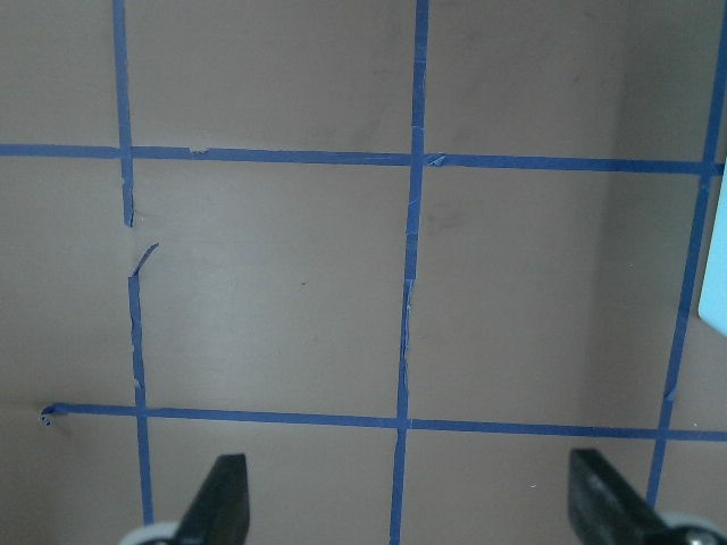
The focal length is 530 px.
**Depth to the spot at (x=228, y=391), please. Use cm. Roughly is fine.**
49 cm

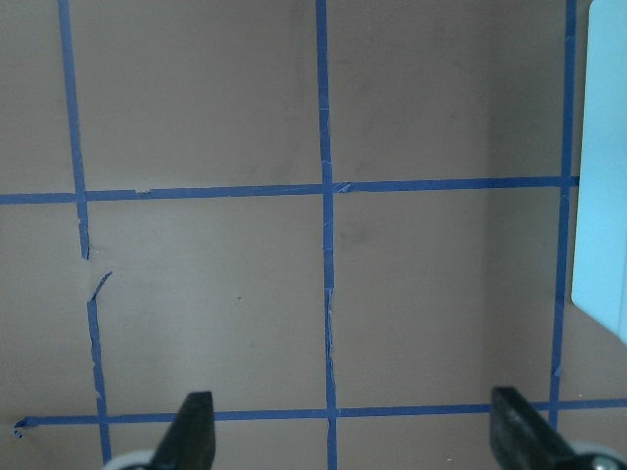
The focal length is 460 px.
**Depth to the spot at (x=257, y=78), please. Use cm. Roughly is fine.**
44 cm

